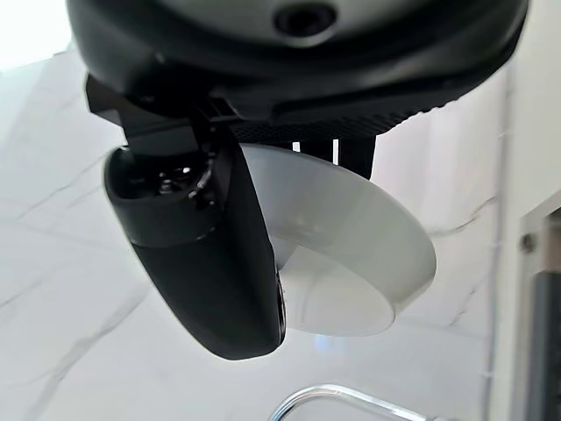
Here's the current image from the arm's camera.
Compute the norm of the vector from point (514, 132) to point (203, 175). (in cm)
62.2 cm
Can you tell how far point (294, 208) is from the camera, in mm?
107 mm
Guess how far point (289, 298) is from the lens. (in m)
0.149 m
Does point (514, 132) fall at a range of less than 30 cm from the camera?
No
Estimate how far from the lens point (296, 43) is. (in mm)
43 mm
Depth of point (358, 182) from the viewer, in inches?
4.2 in
